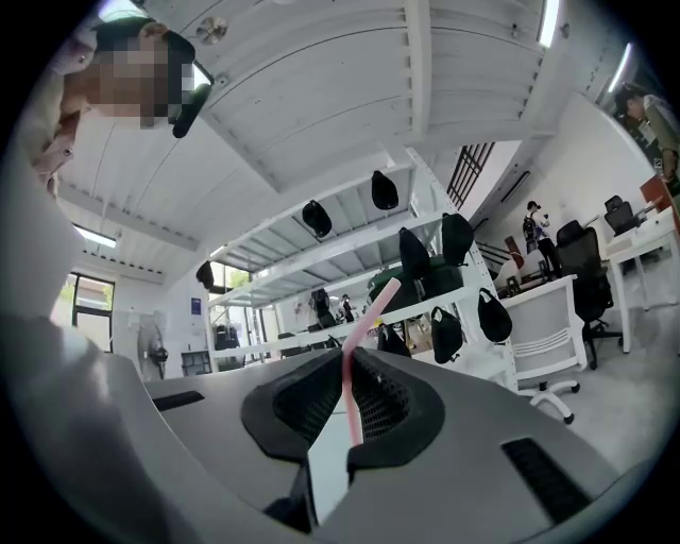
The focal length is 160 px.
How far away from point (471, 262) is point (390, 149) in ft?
5.191

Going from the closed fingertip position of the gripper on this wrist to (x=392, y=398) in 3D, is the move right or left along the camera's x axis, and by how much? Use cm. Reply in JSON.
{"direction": "right", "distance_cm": 2.9}

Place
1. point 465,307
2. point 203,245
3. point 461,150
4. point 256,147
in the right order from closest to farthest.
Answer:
point 465,307, point 256,147, point 203,245, point 461,150

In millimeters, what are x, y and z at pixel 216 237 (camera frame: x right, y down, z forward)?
(-2133, -542, 2207)

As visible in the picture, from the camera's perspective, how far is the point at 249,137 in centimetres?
121.5

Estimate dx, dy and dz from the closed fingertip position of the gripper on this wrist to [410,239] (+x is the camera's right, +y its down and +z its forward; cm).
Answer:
(31.5, -19.7, 60.9)

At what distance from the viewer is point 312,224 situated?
922 millimetres

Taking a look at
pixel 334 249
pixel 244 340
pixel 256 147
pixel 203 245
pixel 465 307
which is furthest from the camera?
pixel 244 340

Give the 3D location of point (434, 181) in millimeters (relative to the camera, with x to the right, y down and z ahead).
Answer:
(541, -544, 831)

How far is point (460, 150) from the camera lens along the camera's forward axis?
9.970 feet

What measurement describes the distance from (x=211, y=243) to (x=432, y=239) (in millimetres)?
3110

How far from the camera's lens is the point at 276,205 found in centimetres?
192.1

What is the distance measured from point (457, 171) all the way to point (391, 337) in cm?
522.2

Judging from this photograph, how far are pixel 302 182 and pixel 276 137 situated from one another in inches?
23.64

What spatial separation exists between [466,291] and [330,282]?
1108 millimetres

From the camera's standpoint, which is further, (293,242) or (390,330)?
(293,242)

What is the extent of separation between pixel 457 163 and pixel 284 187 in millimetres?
4567

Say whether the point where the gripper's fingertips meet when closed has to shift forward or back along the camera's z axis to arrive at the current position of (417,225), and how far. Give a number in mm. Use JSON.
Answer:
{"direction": "forward", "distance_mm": 689}

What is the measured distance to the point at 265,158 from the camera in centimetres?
151.2

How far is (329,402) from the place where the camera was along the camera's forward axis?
87 mm

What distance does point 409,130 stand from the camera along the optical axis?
1.575m

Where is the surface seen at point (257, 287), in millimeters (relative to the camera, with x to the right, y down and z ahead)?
(-616, 121, 1043)

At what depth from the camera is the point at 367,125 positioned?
1461 mm

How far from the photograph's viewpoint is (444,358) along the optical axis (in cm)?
58.1

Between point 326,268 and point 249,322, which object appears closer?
point 326,268

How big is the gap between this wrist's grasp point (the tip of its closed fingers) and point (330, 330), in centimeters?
72.3

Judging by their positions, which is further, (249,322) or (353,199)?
(249,322)
